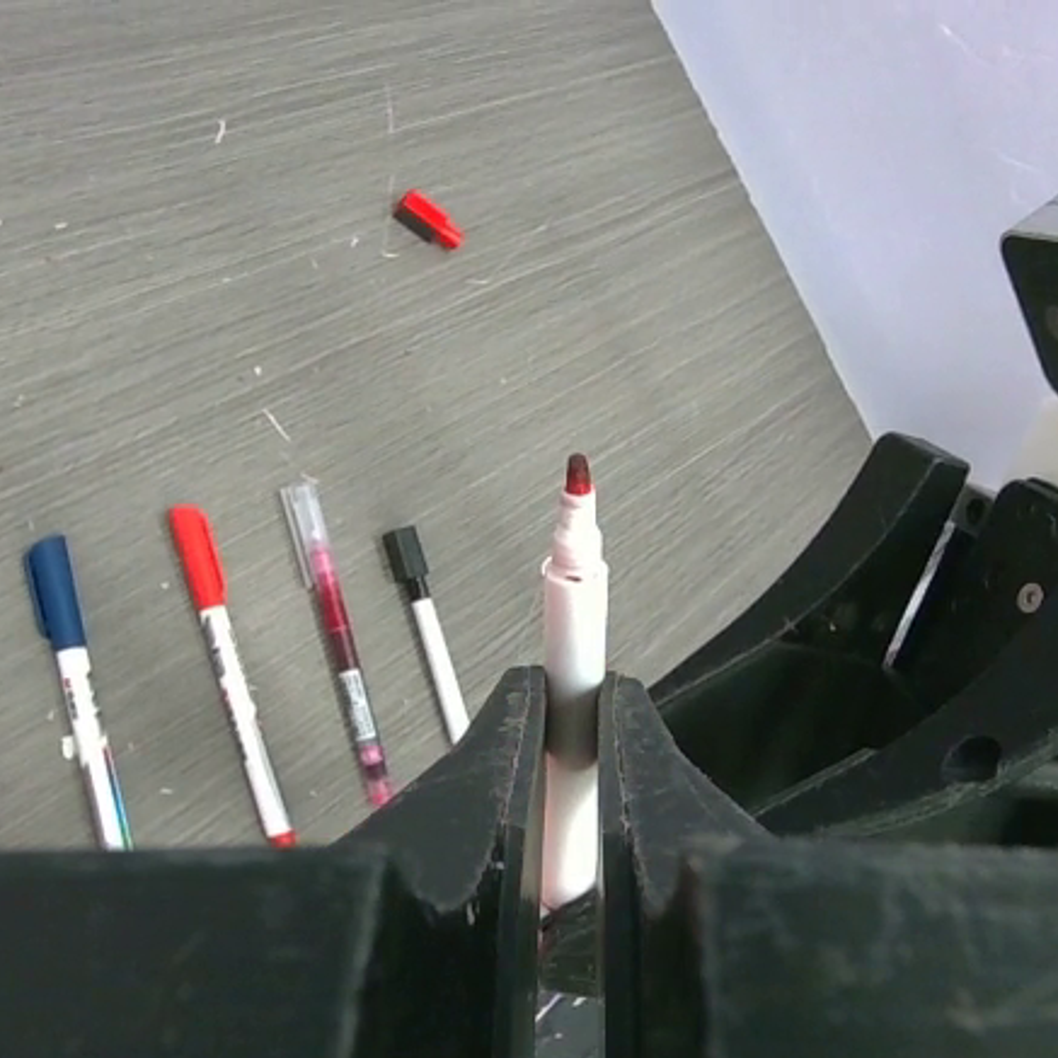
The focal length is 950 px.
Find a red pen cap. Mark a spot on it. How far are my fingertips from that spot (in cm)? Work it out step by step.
Where the fingertips would meet: at (563, 693), depth: about 14.9 cm
Red pen cap: at (192, 526), depth: about 37.1 cm
Ahead = object depth - fingertip depth = 37.1 - 14.9 = 22.2 cm
Right of the fingertips: about -14.9 cm
Down from the fingertips: about -4.0 cm
Distance = sqrt(ahead^2 + right^2 + down^2) = sqrt(22.2^2 + (-14.9)^2 + (-4.0)^2) = 27.0 cm
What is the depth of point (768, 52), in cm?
62.1
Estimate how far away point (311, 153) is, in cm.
44.5
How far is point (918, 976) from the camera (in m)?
0.032
